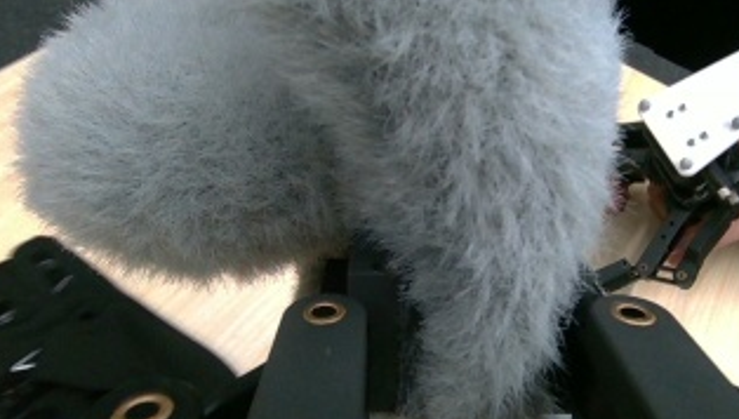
[INFO] sensor-to-surface at (657,255) distance: 12 inches
[INFO] range to the surface at (88,347): 11 inches
[INFO] the surface at (634,88) camera depth: 19 inches
[INFO] the surface at (205,88) distance from viewpoint: 3 inches
[INFO] the surface at (88,347) / the surface at (205,88) distance: 10 inches
[INFO] camera range to the surface at (380,97): 3 inches
